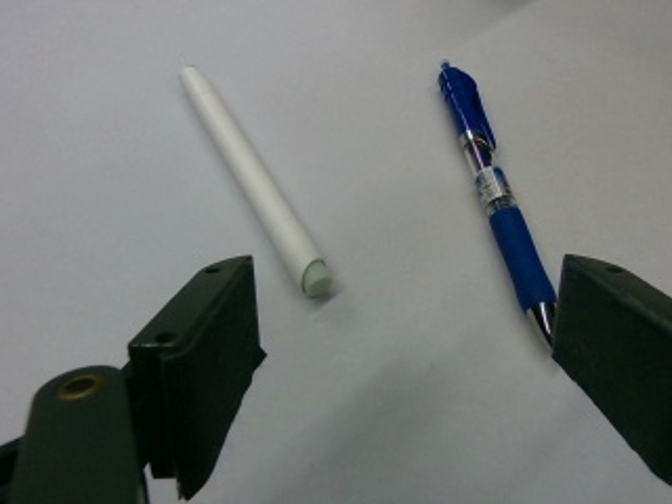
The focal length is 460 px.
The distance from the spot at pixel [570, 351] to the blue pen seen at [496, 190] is 8.7 centimetres.
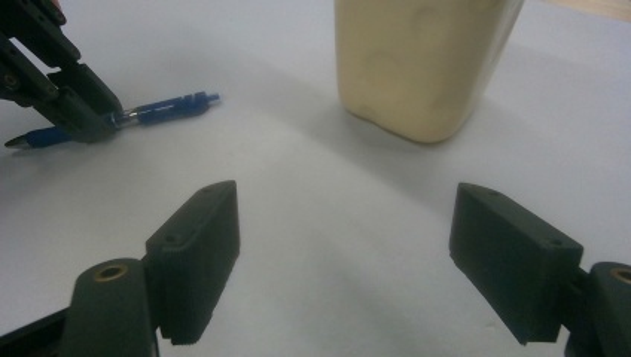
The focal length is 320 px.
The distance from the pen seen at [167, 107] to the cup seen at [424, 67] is 17.4 centimetres.
